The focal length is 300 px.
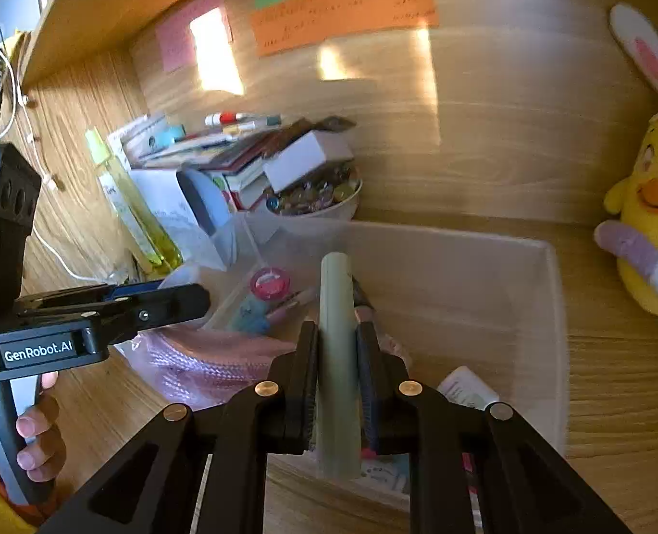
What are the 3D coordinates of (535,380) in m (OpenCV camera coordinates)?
(0.113, 0.063, 0.126)

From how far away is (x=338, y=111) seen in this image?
300mm

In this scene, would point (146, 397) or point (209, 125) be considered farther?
point (209, 125)

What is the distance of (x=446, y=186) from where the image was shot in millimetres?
305

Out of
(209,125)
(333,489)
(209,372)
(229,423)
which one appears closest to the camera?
(229,423)

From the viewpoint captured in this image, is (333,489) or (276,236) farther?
(276,236)

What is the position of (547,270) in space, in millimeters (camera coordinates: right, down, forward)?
(129, 3, 142)

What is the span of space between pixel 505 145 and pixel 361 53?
174 millimetres

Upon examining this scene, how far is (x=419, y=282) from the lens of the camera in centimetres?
21.7

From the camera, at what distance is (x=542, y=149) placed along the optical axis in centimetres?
22.7

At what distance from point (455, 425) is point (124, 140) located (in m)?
0.450

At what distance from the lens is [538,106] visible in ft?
0.661

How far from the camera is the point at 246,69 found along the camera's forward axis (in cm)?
30.0

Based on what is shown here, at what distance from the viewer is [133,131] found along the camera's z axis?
32.5 cm

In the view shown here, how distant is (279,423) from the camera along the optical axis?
0.070 m

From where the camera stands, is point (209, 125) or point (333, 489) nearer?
point (333, 489)

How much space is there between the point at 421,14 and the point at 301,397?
309 mm

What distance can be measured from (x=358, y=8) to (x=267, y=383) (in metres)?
0.318

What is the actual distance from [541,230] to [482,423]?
28.9 centimetres

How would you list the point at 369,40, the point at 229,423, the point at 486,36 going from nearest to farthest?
the point at 229,423 → the point at 486,36 → the point at 369,40

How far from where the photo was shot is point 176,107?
0.377 m

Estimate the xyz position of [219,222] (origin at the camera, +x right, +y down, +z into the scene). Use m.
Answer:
(-0.118, -0.048, 0.305)

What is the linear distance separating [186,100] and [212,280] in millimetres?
311
